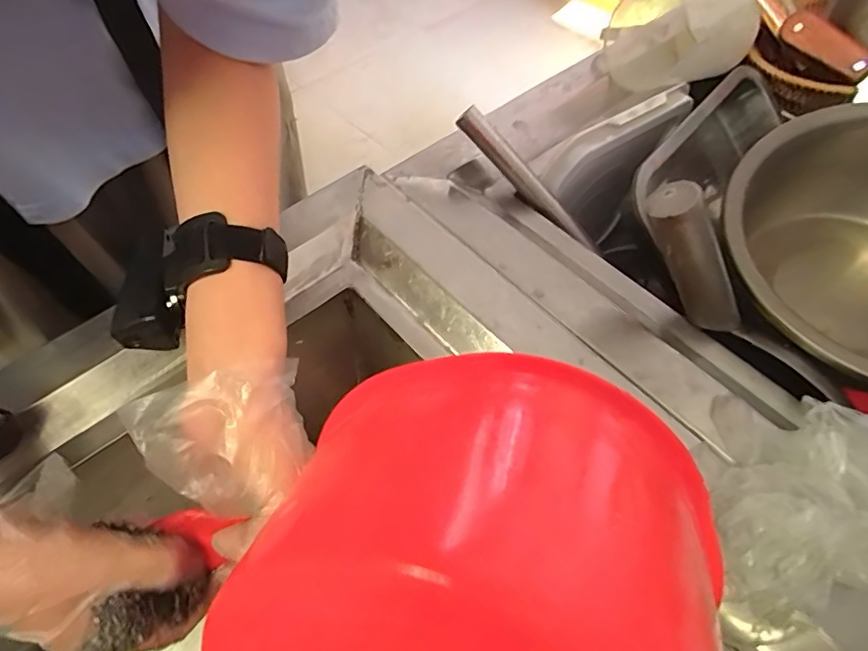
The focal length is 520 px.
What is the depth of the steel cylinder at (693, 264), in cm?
34.3
